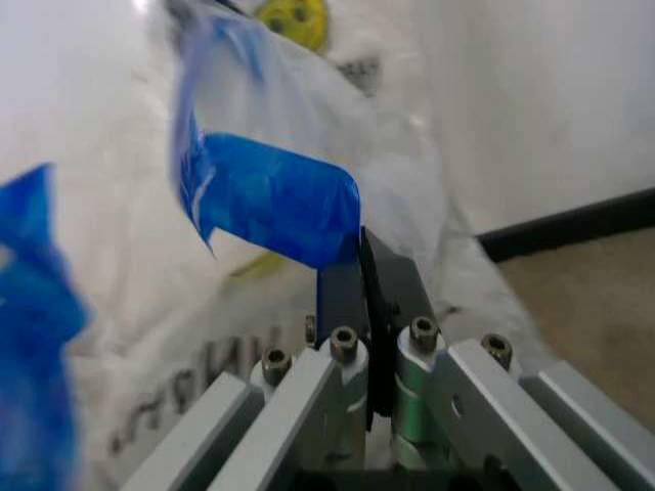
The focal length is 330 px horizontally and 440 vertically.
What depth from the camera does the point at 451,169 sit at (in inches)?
19.76

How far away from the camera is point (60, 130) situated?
20.83 inches

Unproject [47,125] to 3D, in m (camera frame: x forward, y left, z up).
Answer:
(0.527, 0.444, 0.150)

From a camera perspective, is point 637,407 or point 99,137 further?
point 99,137

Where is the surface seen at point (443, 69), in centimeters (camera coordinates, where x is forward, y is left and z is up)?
(44.0, -16.0, 18.1)

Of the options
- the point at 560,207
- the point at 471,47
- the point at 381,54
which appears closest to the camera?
the point at 381,54

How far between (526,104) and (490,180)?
0.092 meters

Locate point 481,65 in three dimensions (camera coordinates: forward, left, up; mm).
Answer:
(435, -209, 182)

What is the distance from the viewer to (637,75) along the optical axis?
0.426 m

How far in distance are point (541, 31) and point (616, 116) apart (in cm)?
15.0

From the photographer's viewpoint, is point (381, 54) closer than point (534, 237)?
Yes

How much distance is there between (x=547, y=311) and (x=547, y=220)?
11.5 cm

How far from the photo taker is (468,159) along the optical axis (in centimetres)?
49.3

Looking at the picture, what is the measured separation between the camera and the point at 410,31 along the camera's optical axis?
0.328 m

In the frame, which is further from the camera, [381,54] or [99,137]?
[99,137]

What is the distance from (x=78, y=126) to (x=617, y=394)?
804 millimetres

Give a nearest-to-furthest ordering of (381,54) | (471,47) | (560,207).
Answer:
(381,54) → (471,47) → (560,207)

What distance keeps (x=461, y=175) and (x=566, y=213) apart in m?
0.181

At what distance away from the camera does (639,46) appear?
16.20 inches

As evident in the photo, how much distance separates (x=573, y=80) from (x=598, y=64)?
28 millimetres

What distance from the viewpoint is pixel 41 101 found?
1.674 feet

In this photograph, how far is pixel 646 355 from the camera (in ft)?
1.337

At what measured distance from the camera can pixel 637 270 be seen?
0.478 meters
